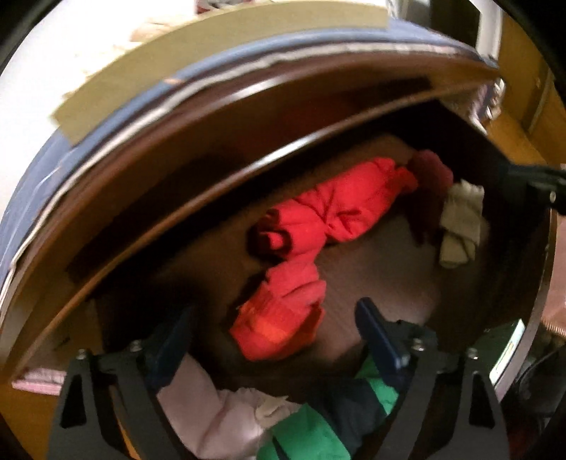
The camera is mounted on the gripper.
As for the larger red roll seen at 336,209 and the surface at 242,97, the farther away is the larger red roll seen at 336,209.
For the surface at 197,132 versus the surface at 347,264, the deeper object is the surface at 347,264.
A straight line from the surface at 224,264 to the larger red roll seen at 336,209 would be 10.5 centimeters long.
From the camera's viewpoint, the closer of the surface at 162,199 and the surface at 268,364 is the surface at 162,199.
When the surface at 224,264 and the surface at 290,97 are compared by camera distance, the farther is the surface at 224,264.
